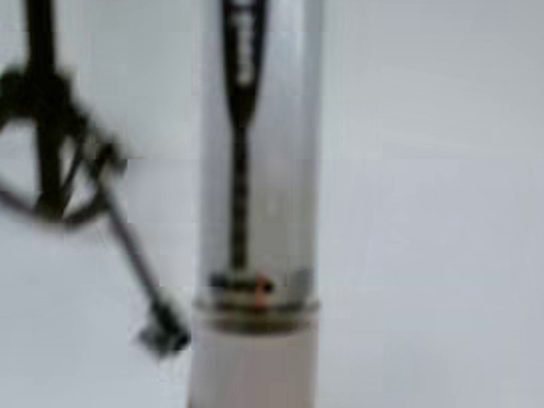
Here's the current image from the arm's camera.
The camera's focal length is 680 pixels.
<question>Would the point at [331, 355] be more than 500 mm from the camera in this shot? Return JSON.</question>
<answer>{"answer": false}</answer>
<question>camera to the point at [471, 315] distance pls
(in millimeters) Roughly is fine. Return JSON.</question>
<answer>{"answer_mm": 402}</answer>
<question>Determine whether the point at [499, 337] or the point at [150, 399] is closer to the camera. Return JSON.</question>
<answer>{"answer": "point at [150, 399]"}</answer>
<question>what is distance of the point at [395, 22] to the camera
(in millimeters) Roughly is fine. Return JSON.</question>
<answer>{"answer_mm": 443}</answer>
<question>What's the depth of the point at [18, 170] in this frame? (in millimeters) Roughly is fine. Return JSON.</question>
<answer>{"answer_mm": 452}</answer>
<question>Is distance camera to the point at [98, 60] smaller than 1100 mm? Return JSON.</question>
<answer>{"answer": true}</answer>
